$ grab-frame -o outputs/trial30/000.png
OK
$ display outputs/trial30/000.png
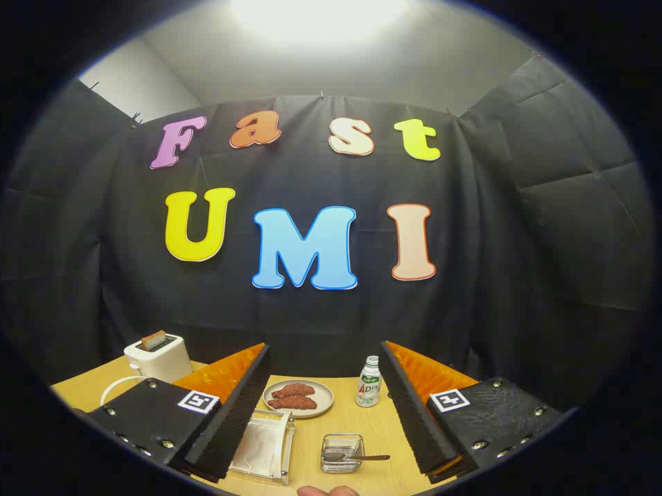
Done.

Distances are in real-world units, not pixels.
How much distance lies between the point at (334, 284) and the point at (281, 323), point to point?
Around 22.3 cm.
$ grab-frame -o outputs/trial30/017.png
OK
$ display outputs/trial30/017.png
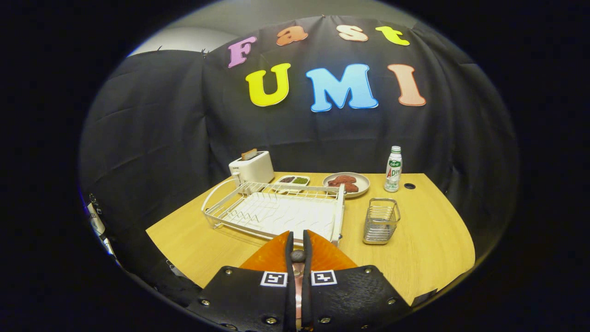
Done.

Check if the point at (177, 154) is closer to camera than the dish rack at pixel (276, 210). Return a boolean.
False
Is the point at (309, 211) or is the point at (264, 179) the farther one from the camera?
The point at (264, 179).
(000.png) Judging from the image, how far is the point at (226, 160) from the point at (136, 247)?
Around 54.8 cm.
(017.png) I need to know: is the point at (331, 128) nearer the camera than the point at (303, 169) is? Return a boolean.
True
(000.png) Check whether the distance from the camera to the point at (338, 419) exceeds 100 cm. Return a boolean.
False
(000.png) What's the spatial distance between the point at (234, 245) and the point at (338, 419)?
Around 67.9 cm.
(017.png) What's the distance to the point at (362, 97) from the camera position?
Around 59.5 cm.
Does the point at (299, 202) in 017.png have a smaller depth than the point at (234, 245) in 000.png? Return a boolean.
True
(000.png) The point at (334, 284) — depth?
Around 69.1 cm.
